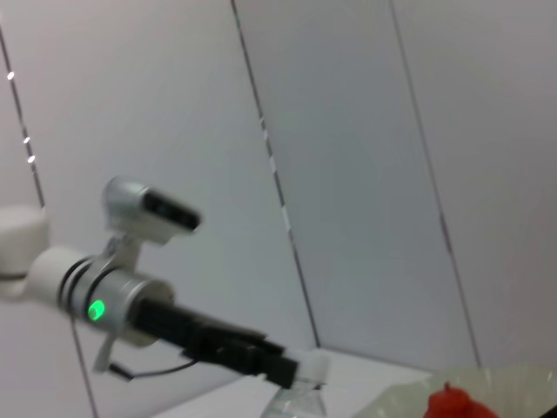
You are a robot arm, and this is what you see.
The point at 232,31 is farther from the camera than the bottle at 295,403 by 0.596 m.
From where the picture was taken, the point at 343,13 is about 0.735 m away.
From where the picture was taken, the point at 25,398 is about 0.824 m away.
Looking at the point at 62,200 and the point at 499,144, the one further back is the point at 62,200.
